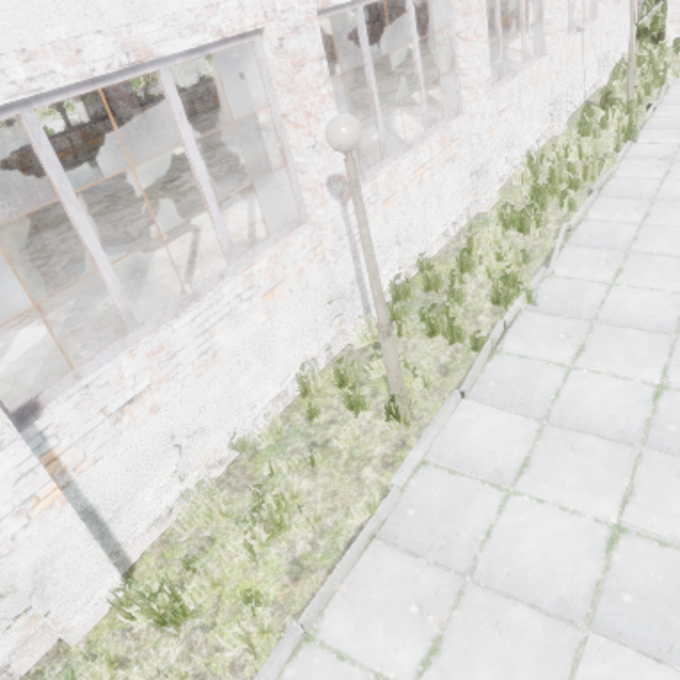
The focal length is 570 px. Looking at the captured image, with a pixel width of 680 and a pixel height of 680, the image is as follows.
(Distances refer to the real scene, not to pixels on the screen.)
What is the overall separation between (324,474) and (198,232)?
502 cm

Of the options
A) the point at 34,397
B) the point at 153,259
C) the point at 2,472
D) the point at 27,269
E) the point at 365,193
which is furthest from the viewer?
the point at 27,269

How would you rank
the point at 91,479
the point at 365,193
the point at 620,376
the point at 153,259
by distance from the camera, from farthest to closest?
1. the point at 153,259
2. the point at 365,193
3. the point at 620,376
4. the point at 91,479

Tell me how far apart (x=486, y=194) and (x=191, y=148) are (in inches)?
258

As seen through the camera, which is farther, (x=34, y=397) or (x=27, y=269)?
(x=27, y=269)

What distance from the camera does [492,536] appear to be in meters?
5.15

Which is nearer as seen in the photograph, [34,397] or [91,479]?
[34,397]

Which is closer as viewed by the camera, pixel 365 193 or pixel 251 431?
pixel 251 431

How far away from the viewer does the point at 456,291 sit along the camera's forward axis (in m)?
8.13

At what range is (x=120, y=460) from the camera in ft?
18.2

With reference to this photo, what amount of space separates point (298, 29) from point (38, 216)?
8211 millimetres

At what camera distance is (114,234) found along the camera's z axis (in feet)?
33.4

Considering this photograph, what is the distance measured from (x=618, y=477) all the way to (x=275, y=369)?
3.95 m

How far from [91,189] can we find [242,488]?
917 cm

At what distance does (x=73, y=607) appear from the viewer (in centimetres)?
526

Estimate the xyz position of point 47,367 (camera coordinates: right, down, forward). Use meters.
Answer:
(-3.30, 0.29, 6.94)

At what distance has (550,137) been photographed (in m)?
13.3

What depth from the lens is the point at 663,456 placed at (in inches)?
209

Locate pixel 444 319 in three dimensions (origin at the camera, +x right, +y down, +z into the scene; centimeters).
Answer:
(142, -29, 748)

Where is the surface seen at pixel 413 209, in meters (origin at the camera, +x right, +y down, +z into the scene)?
(1.20, -2.09, 8.84)

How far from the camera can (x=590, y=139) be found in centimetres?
1269

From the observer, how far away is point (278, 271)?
264 inches

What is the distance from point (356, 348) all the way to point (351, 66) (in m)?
15.3
